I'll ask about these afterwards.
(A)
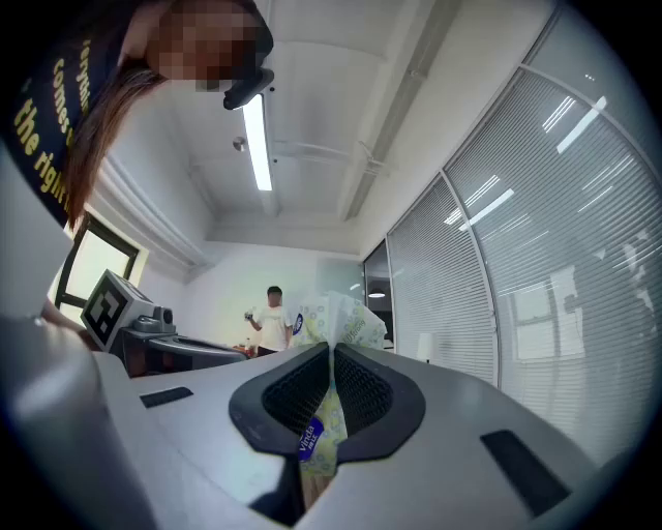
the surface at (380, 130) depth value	150.3cm
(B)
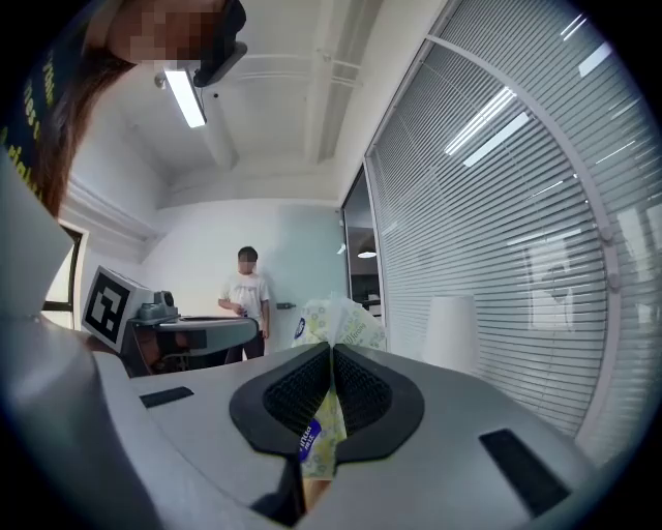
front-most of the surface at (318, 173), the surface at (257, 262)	the surface at (257, 262)
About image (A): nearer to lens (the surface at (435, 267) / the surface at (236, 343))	the surface at (435, 267)
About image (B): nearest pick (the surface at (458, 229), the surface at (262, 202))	the surface at (458, 229)
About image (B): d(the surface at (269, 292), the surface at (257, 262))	40.5cm
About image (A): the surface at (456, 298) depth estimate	93.2cm
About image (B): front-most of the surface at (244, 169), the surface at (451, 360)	the surface at (451, 360)
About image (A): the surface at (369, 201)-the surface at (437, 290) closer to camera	the surface at (437, 290)
